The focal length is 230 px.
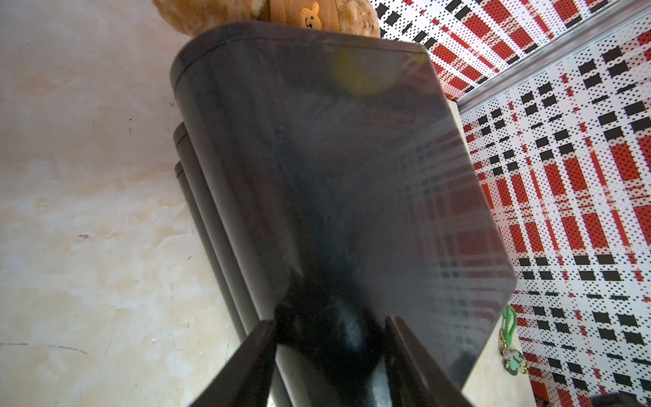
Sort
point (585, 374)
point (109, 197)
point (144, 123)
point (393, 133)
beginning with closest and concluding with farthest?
point (393, 133) < point (109, 197) < point (144, 123) < point (585, 374)

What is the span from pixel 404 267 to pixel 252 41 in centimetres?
12.5

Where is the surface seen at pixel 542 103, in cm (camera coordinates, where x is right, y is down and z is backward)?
(50.3, -21.4, -53.2)

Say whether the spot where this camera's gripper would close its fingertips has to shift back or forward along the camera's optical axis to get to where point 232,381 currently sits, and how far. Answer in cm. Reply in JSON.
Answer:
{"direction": "back", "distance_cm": 3.3}

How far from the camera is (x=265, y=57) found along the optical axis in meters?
0.107

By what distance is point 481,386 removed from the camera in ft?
1.369

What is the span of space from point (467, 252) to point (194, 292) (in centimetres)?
23.4

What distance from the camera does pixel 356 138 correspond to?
12.3 cm

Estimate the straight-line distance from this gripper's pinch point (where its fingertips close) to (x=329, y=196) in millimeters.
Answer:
53

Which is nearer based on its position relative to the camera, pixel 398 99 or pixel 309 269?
pixel 309 269

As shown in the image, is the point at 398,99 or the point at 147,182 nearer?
the point at 398,99

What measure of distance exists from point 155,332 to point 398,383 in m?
0.213

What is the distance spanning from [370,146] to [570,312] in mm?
701

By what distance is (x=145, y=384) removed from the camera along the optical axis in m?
0.185

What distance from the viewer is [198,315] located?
0.701 ft

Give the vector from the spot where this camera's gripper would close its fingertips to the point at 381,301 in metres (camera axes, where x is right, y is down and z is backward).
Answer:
(0.023, -0.011, -0.001)

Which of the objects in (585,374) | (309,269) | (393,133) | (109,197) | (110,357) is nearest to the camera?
(309,269)

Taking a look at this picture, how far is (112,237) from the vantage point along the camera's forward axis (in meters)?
0.193

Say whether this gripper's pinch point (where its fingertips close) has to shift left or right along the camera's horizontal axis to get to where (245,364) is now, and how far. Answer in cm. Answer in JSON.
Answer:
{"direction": "left", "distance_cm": 2.5}

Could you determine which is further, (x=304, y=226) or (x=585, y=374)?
(x=585, y=374)

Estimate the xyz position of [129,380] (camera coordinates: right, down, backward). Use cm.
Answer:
(-15.7, 13.3, -18.1)

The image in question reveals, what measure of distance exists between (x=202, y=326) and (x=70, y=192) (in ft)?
0.500

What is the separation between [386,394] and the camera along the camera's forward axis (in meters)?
0.086

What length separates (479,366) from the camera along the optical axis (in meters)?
0.426

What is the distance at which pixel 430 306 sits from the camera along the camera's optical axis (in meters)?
0.117

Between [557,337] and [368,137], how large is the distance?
0.734 metres

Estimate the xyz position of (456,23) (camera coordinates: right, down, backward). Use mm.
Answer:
(242, -313, -429)
